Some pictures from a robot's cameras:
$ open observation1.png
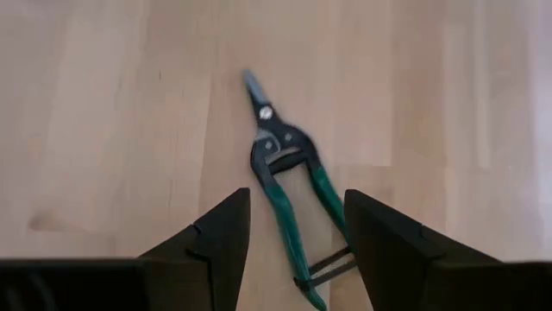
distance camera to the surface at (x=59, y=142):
17.0 centimeters
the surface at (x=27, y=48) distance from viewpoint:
17.3 centimeters
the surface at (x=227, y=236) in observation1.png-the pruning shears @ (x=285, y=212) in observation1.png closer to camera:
The surface at (x=227, y=236) in observation1.png
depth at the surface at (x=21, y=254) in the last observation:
15.8 centimeters
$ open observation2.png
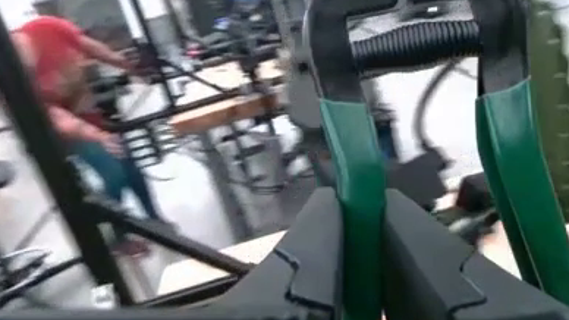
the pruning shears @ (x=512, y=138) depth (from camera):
10.7 centimeters
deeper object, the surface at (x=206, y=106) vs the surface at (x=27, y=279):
The surface at (x=27, y=279)
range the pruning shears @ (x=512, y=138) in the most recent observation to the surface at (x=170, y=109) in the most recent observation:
213.4 centimeters
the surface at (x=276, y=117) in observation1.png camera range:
19.6 centimeters
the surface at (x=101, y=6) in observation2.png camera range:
370.3 centimeters
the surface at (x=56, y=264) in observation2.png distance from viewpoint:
279.9 centimeters
